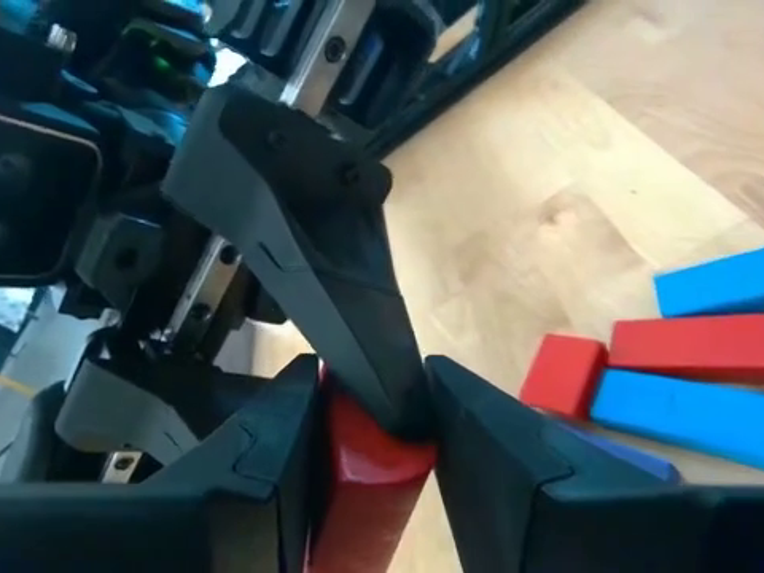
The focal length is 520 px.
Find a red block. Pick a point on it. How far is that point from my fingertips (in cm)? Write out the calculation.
Where the fingertips would meet: pixel (378, 381), depth ≈ 11.0 cm
Red block: pixel (748, 349), depth ≈ 20.0 cm
Ahead = object depth − fingertip depth = 20.0 − 11.0 = 9.0 cm
Right of the fingertips ≈ 15.4 cm
Down from the fingertips ≈ 0.4 cm
Total distance = √(ahead² + right² + down²) = √(9.0² + 15.4² + 0.4²) = 17.8 cm
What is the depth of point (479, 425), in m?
0.076
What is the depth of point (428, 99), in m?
0.506
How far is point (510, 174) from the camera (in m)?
0.386
